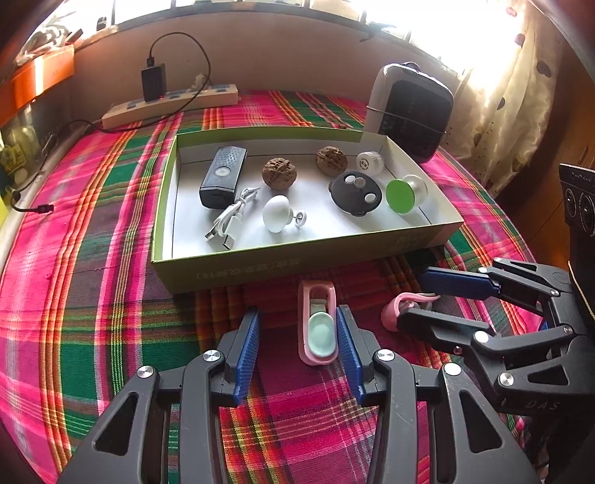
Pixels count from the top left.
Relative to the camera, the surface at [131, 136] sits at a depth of 237 millimetres.
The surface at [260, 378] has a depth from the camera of 108 millimetres.
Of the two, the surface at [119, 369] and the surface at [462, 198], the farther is the surface at [462, 198].
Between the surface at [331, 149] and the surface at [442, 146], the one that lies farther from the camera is the surface at [442, 146].
